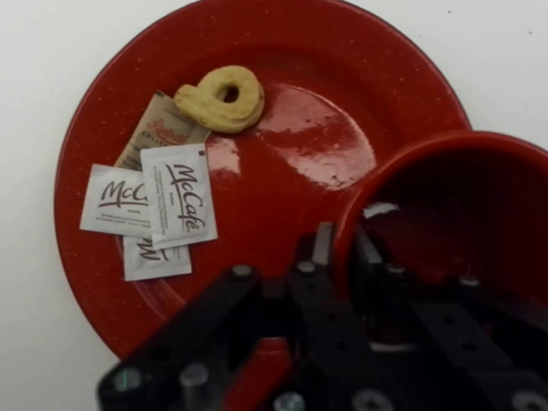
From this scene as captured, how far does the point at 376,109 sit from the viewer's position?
266mm

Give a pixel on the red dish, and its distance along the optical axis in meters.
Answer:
(88, 148), 0.259 meters

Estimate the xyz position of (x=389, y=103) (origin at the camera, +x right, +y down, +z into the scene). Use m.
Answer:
(0.070, -0.062, 0.259)

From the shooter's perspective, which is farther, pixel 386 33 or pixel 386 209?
pixel 386 33

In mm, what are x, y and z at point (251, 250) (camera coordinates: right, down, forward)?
(-15, 30, 275)

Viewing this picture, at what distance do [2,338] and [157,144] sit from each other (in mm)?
172

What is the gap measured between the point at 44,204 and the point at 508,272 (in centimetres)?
27.8

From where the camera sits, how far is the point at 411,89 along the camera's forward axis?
0.254 m

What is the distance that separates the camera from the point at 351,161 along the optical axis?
0.275 m

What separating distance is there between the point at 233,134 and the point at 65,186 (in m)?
0.111

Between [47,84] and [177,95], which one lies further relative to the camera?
[47,84]

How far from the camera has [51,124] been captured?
0.280 meters

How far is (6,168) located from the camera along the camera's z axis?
0.280 m

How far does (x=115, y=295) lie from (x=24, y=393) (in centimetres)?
10.3

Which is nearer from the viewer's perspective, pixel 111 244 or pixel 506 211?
pixel 506 211

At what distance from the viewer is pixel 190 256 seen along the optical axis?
273 mm

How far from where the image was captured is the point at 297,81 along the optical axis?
0.896 ft

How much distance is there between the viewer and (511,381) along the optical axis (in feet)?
0.256
